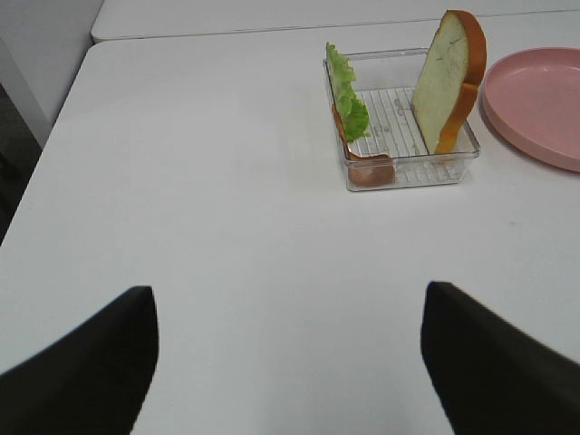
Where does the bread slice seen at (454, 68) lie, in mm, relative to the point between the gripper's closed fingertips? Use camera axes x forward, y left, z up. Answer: (316, -161, 157)
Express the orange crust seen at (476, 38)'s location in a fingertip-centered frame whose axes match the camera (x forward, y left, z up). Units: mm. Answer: (291, -171, 177)
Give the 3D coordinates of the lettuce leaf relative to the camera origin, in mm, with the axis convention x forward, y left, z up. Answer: (480, -70, 91)
